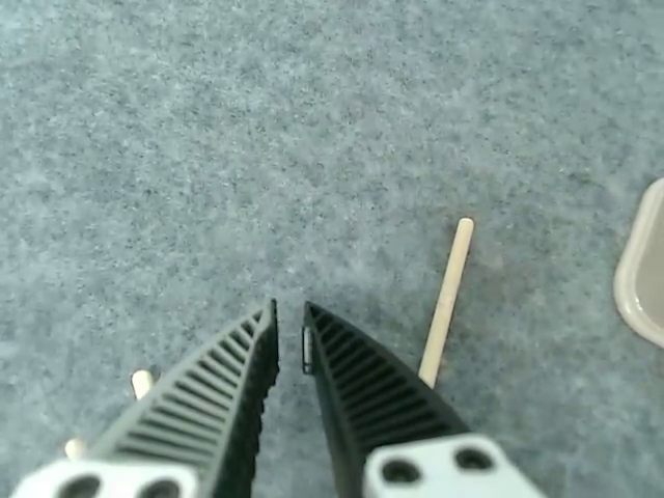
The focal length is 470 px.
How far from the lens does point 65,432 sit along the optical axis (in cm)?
15.4

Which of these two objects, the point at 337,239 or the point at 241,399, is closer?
the point at 241,399

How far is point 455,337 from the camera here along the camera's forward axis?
0.17 metres

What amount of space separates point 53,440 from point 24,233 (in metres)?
0.07

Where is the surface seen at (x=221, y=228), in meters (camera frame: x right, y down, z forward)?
(-0.036, -0.007, 0.169)

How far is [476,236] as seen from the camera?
0.17 m

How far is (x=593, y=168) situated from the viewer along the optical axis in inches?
7.11

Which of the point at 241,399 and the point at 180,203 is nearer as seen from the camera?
the point at 241,399

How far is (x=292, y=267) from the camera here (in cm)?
16.7

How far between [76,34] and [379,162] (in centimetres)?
12.3

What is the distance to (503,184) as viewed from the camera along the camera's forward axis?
0.18m

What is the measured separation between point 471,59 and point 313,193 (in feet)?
0.27

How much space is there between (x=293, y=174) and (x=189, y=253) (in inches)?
1.85

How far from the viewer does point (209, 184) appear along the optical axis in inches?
6.75

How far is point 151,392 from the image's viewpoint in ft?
0.30

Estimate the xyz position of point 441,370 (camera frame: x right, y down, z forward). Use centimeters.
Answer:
(4.1, 4.3, 16.4)

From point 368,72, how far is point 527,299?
0.341 ft

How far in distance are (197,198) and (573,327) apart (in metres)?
0.14

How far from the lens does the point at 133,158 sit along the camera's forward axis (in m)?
0.17

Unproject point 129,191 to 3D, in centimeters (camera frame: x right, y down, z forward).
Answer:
(-7.0, -2.0, 16.9)

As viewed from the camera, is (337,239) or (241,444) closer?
(241,444)
